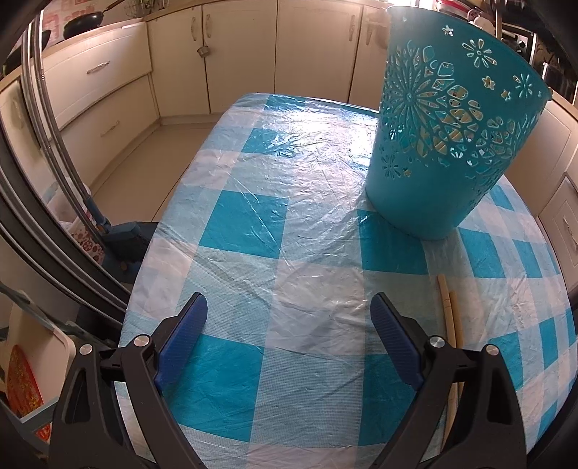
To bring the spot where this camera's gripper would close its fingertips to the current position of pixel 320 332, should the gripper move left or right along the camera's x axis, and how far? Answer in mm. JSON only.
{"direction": "right", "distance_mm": 19}

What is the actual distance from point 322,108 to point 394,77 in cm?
20.7

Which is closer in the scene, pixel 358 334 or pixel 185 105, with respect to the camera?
pixel 358 334

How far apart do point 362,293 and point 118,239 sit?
1.634 feet

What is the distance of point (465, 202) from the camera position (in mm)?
118

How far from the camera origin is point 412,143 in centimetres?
11.4

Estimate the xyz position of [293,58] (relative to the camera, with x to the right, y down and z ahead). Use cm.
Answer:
(2.7, -82.0, 79.4)

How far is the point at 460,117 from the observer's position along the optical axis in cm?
7.8

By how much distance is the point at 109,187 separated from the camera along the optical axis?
81.8 centimetres

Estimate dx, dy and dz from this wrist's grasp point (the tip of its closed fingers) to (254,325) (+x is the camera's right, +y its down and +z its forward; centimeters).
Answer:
(-1.8, 1.6, -1.6)

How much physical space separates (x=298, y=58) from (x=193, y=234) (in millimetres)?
1045

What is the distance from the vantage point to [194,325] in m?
0.096

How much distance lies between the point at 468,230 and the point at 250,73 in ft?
3.674

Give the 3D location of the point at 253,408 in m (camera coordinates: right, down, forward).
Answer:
(-0.017, 0.088, 0.086)

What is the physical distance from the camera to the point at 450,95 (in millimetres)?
74

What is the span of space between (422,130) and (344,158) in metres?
0.117

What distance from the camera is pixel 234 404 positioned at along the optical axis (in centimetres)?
8.6

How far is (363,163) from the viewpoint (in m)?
0.216

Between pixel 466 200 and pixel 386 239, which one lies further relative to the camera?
pixel 386 239

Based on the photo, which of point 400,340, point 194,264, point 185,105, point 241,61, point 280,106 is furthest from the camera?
point 185,105

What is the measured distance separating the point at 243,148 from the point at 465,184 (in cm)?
20.1

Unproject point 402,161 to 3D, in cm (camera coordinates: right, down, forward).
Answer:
(7.7, -4.9, 12.9)

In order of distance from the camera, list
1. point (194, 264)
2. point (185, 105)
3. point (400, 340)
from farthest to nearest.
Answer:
1. point (185, 105)
2. point (194, 264)
3. point (400, 340)

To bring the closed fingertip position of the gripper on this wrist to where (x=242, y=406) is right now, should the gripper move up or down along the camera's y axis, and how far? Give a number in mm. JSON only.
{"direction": "down", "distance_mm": 52}

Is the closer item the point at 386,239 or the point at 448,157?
the point at 448,157

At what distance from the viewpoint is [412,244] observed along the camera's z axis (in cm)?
15.6

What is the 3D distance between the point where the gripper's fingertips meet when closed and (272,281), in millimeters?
11
